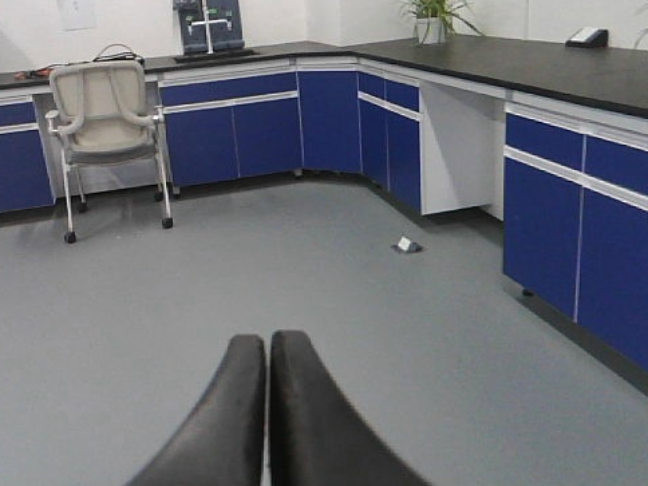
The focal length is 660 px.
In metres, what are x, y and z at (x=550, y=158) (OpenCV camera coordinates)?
(0.654, -0.247, 1.978)

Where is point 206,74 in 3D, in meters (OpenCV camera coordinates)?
(-0.636, -0.919, 3.515)

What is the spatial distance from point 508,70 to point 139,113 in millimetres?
1698

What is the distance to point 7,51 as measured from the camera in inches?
149.31

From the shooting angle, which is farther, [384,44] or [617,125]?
[384,44]

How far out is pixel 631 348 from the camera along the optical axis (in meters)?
1.817

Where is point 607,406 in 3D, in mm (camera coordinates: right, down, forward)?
(715, 414, 1784)

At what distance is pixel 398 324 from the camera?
222.9 cm

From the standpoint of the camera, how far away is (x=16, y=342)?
2.259 m

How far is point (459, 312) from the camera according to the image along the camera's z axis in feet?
7.494

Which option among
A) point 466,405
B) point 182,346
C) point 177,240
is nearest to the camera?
point 466,405

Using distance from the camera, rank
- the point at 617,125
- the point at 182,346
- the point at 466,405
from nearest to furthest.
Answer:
the point at 617,125 → the point at 466,405 → the point at 182,346

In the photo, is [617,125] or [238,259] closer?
[617,125]

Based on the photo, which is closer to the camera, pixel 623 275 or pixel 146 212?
pixel 623 275

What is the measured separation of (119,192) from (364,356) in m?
2.437

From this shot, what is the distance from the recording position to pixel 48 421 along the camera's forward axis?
1826mm

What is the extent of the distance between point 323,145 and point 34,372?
2153 mm

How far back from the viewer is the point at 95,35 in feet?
12.823

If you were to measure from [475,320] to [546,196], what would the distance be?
47.2cm

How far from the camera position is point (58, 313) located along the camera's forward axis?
2445 mm

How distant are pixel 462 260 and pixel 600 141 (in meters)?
0.985

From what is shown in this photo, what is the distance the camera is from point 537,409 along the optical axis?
1785 mm

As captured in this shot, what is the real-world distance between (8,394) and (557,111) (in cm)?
180.8
